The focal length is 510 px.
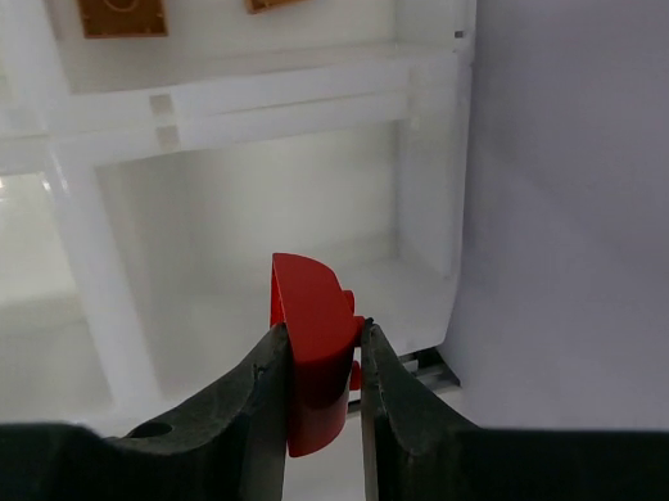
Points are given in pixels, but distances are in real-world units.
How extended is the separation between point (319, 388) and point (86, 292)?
3.85 inches

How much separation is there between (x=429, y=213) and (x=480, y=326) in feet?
0.303

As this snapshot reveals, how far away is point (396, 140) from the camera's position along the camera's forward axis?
0.910ft

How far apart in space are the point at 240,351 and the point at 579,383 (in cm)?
16.1

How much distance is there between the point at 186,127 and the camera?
16.6cm

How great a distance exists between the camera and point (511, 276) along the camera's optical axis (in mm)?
272

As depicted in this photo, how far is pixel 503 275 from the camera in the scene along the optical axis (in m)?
0.279

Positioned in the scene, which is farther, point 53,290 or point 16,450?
point 53,290

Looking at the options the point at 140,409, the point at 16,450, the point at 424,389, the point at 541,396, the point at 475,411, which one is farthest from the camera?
the point at 475,411

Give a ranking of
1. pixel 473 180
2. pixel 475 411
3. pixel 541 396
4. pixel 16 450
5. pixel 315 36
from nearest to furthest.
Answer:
pixel 16 450 → pixel 315 36 → pixel 541 396 → pixel 473 180 → pixel 475 411

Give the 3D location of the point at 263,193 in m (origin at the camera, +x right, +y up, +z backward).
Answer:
(-0.037, 0.030, -0.268)

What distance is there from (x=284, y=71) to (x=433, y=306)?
141mm

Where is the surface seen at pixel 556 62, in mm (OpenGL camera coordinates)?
(94, 79, -212)

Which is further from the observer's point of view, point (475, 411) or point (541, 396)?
point (475, 411)

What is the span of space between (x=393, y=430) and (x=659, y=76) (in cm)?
16.5

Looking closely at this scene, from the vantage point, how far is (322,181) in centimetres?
27.5

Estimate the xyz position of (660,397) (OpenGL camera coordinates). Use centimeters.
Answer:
(12.8, -5.8, -19.1)

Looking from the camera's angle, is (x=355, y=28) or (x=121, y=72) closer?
(x=121, y=72)

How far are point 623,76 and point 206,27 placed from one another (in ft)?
0.558

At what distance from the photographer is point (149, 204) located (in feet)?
0.822

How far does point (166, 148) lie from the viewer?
166 mm

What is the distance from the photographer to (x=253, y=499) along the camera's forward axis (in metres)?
0.087

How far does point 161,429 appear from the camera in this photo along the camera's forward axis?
0.238 feet
